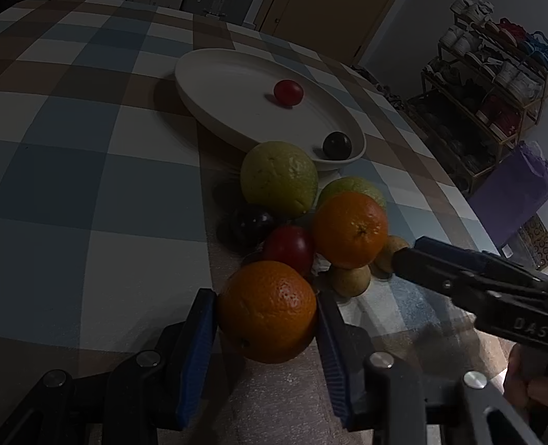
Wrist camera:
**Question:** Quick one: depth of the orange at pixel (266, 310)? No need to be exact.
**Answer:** Roughly 10 cm.

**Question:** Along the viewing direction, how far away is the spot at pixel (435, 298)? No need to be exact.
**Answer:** Depth: 24 cm.

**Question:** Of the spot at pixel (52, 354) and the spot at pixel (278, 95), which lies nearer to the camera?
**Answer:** The spot at pixel (52, 354) is nearer.

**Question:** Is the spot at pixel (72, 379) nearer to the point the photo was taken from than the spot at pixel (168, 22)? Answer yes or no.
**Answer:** Yes.

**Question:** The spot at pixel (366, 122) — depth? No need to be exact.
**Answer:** 43 cm or so.

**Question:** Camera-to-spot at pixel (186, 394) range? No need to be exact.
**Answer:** Roughly 7 cm from the viewpoint.

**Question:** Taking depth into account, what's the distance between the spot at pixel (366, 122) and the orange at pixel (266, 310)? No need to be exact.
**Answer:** Roughly 39 cm.

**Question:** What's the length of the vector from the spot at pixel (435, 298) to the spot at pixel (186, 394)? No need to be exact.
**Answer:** Just about 23 cm.

